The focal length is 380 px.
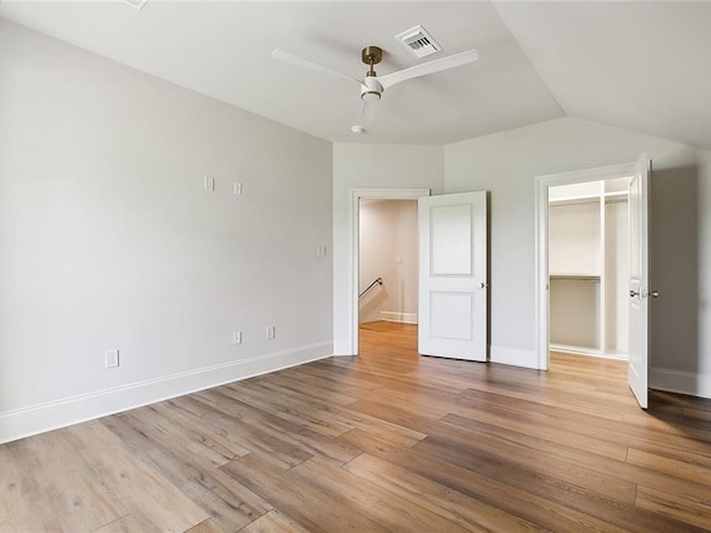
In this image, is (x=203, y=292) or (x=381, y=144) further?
(x=381, y=144)

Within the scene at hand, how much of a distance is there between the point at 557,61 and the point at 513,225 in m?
2.02

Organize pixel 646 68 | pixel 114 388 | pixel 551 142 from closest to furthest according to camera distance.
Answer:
pixel 646 68
pixel 114 388
pixel 551 142

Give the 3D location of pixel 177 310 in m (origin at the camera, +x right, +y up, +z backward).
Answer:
(-1.56, -0.39, -3.23)

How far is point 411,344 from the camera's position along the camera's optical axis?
5.48 m

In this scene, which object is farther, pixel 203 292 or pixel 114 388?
pixel 203 292

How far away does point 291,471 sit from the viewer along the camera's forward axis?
80.9 inches

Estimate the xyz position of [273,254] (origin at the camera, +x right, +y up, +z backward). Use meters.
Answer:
(-0.90, 0.13, -4.07)

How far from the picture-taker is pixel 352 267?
15.6ft

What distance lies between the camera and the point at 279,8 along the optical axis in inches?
89.0

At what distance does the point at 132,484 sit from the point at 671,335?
4331 millimetres

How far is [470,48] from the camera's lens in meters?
2.68

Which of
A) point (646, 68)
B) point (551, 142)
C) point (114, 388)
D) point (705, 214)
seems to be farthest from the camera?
point (551, 142)

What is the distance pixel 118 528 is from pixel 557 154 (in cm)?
468

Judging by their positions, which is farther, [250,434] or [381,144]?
[381,144]

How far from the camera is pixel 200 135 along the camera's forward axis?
3412 millimetres

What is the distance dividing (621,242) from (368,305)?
177 inches

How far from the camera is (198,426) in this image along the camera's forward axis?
8.57ft

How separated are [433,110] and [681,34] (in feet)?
6.83

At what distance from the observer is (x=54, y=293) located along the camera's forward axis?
254cm

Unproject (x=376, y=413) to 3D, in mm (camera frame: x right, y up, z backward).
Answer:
(151, -1115, -2876)

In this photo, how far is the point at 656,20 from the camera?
188 centimetres

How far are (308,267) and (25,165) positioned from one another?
2710 millimetres
